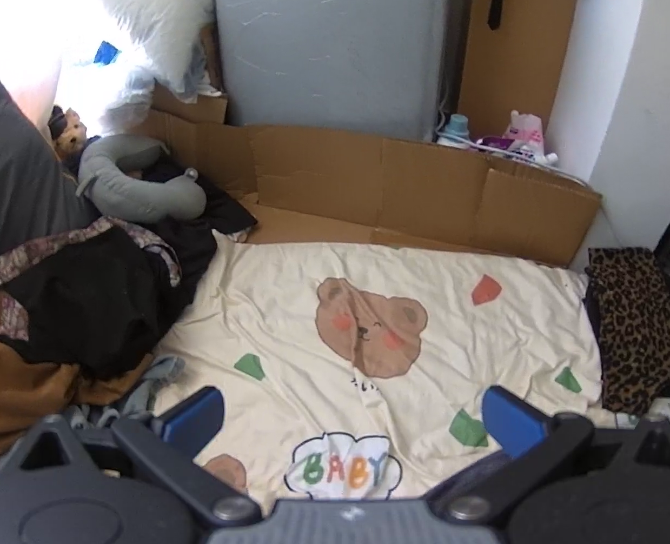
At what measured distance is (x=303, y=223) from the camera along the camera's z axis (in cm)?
92.6

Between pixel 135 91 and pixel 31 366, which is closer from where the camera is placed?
pixel 31 366

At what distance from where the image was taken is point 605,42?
54.8 cm

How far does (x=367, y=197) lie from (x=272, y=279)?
0.905 ft

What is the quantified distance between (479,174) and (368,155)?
225 mm

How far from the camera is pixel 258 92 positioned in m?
0.798

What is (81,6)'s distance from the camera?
58.4cm

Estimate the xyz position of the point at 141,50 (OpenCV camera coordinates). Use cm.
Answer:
(-39.8, -45.6, 66.0)

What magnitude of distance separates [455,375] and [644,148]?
22.26 inches

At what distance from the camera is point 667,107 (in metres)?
0.492

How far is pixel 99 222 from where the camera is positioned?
0.666m

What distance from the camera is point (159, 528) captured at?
0.049m

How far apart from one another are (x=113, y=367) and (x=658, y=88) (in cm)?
103.0

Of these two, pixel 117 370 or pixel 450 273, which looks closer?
pixel 117 370

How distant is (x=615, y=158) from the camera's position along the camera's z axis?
0.604 meters

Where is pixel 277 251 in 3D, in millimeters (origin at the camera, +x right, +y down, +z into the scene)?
(-120, -42, 826)

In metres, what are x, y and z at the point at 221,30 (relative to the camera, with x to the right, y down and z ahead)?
(-0.245, -0.512, 0.714)

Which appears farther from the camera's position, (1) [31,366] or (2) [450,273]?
(2) [450,273]

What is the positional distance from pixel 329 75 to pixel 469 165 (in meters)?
0.329

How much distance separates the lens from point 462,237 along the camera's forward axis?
0.834 m

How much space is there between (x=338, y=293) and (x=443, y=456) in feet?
1.144
